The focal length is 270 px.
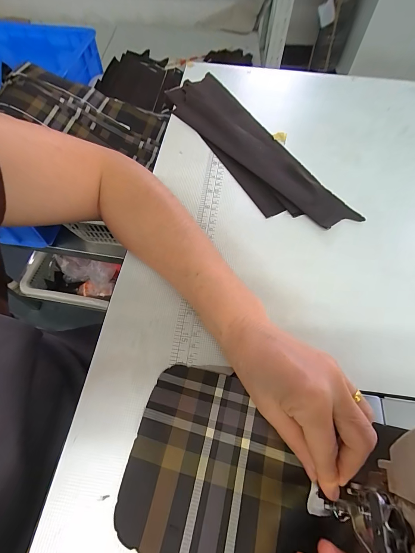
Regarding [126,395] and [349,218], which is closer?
[126,395]

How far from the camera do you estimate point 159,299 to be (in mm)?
259

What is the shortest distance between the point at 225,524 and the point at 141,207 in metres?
0.25

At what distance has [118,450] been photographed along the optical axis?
0.656ft

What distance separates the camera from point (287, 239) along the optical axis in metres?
0.29

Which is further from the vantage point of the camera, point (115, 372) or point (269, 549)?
point (115, 372)

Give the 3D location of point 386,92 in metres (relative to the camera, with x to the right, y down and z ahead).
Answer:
(0.281, -0.289, 0.425)

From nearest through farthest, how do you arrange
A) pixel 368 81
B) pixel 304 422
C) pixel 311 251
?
pixel 304 422 → pixel 311 251 → pixel 368 81

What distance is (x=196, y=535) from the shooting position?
0.17m

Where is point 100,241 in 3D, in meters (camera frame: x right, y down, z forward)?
(-0.223, -0.073, 0.567)

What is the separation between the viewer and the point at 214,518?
0.18 meters

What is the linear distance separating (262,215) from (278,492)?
0.818ft

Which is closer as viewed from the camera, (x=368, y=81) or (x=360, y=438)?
(x=360, y=438)

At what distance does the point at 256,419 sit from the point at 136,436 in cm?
9.1

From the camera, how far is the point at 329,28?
71.21 inches

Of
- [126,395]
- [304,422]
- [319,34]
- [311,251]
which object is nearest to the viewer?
[304,422]

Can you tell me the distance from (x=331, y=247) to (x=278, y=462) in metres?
0.21

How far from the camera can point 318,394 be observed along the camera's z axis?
0.16 metres

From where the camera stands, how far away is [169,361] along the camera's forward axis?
9.10 inches

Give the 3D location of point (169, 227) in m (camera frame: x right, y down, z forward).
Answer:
(-0.033, -0.043, 0.239)

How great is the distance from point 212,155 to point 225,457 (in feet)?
1.10

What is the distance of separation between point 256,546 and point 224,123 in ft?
1.44

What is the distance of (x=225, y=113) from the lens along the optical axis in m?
0.39
